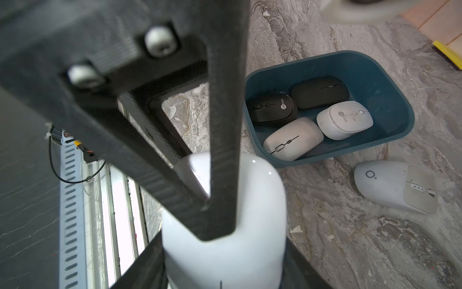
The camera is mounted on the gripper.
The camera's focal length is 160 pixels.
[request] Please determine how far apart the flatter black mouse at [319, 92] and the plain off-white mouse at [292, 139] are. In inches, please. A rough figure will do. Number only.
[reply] 4
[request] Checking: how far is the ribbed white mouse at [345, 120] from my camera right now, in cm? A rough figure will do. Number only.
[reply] 27
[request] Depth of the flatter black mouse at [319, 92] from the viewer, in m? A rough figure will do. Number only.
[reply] 0.31
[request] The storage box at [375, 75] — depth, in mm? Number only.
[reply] 278
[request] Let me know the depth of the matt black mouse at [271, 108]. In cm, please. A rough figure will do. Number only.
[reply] 30
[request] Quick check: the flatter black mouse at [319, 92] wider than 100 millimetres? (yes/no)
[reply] No.
